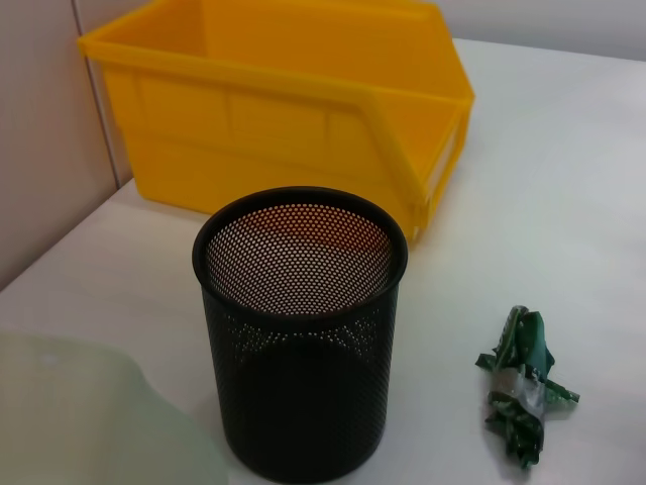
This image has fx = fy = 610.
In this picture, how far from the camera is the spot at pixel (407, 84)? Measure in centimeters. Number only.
44.4

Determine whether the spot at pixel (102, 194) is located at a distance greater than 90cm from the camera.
No

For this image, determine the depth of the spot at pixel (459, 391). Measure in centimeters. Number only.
31.1

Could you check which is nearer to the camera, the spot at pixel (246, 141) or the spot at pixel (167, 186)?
spot at pixel (246, 141)

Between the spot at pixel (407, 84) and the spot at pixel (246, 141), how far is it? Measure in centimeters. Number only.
14.1

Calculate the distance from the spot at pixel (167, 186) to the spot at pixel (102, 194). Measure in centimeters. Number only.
5.8

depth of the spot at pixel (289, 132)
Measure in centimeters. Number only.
35.3

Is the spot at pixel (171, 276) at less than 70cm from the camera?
Yes

